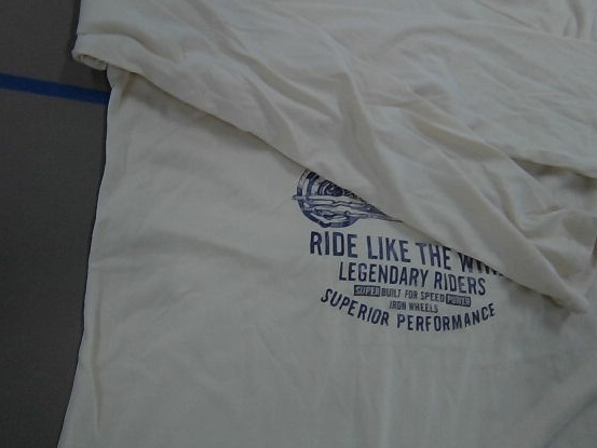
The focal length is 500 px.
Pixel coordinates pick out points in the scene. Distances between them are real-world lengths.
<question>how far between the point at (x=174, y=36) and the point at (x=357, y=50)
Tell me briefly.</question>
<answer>They're about 14.0 cm apart.</answer>
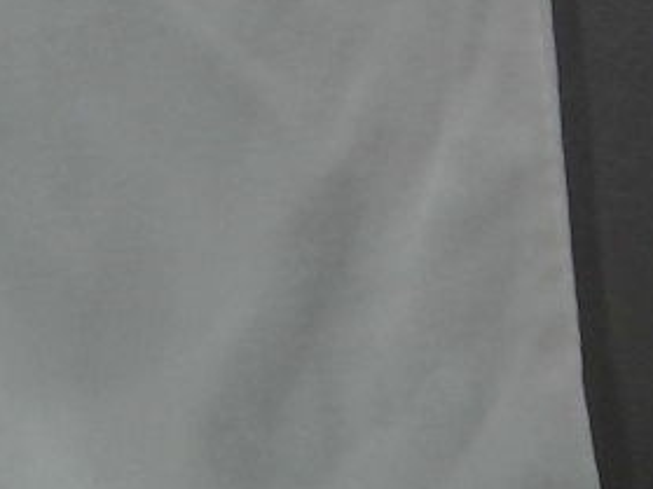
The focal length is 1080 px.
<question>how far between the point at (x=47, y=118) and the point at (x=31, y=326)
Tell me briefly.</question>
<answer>They're about 3.2 cm apart.</answer>
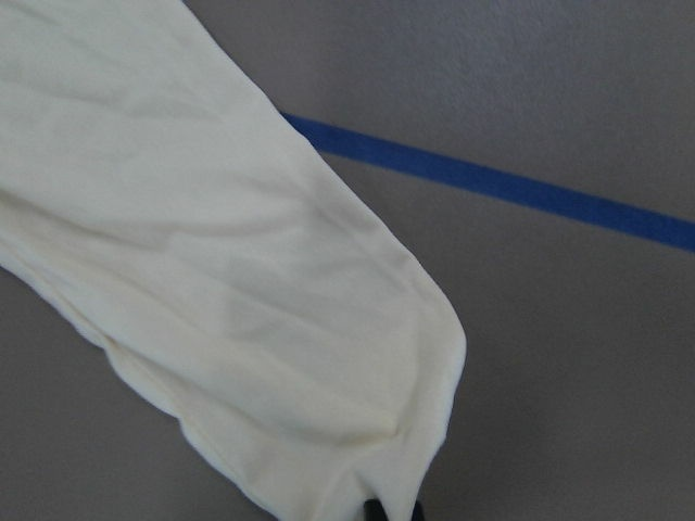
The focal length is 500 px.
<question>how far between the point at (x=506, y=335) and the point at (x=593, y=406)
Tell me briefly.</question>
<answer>They're about 4.0 cm apart.</answer>
